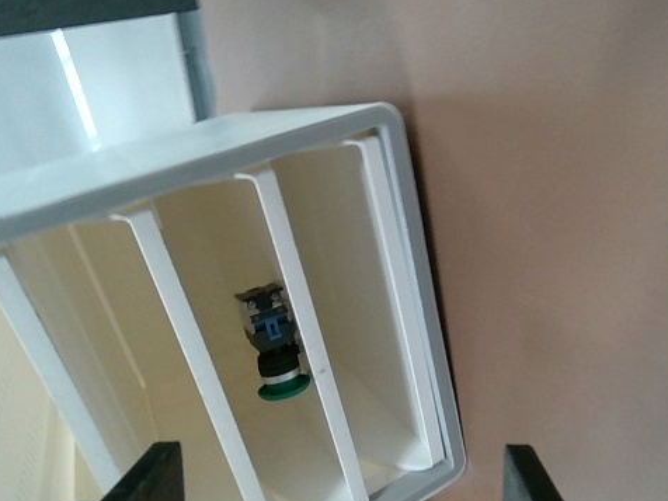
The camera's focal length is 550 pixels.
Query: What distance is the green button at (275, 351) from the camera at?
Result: 15.1 inches
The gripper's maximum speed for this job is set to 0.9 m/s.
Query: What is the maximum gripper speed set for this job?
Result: 0.9 m/s
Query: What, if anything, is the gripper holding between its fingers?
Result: Nothing
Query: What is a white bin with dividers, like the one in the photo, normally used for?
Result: It is used to store and sort small items in separate compartments.
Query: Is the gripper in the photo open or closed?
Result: Open
